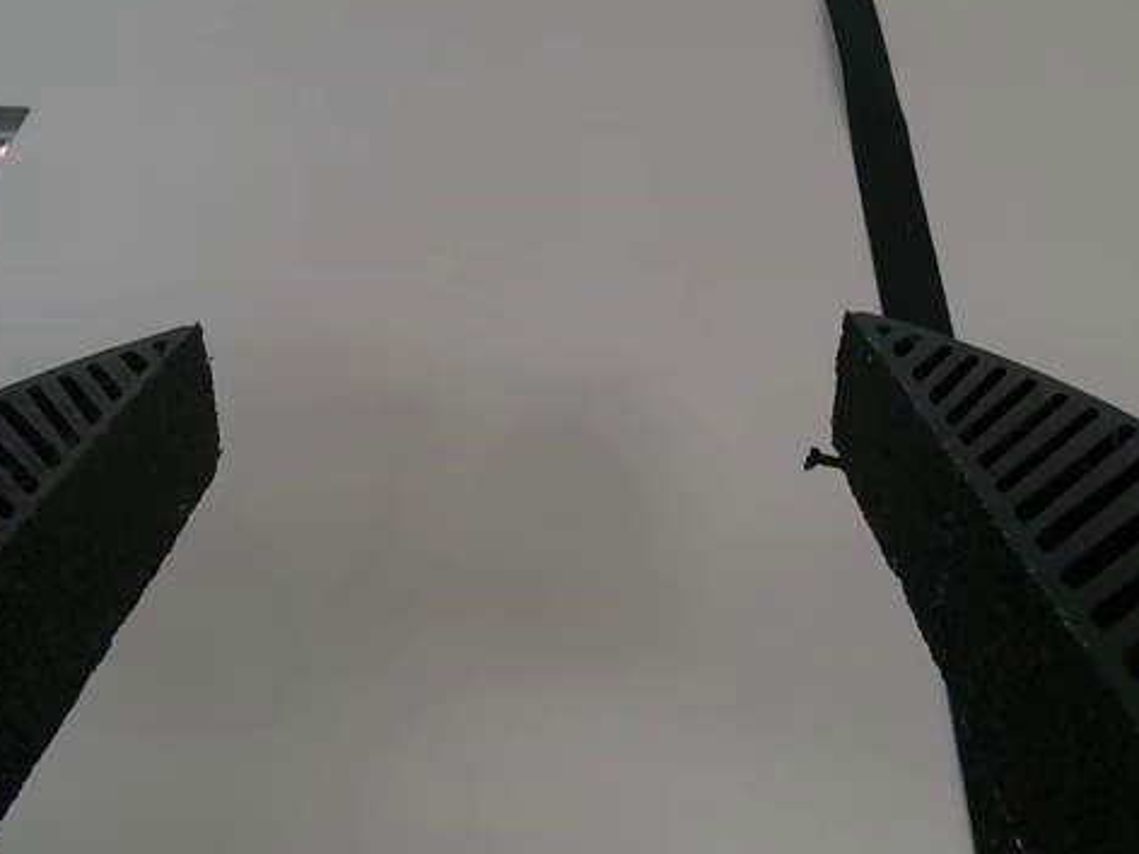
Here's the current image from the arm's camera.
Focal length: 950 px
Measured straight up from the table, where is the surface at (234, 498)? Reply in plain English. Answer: Measured up from the table, the surface at (234, 498) is at 0.0cm.
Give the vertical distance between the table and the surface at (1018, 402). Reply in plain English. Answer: The surface at (1018, 402) is 19.0cm above the table.
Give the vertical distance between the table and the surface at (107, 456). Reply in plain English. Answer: The surface at (107, 456) is 18.6cm above the table.
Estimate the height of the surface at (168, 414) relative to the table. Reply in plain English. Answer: Relative to the table, the height of the surface at (168, 414) is 17.9cm.
